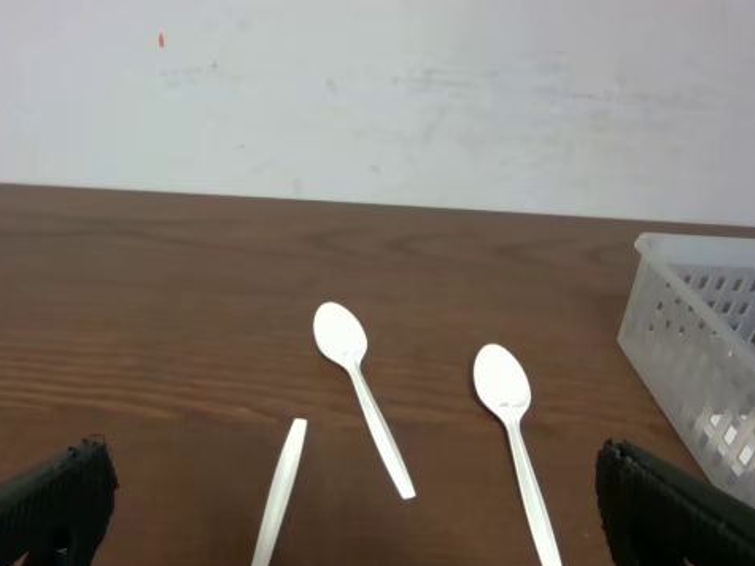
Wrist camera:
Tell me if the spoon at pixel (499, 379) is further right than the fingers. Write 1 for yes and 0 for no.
1

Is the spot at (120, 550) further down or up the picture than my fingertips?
down

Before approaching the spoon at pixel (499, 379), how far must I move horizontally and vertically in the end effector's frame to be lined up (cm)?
right 10.3 cm / down 14.1 cm

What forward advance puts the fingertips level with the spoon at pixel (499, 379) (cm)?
22.0 cm

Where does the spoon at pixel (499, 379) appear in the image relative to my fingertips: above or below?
above

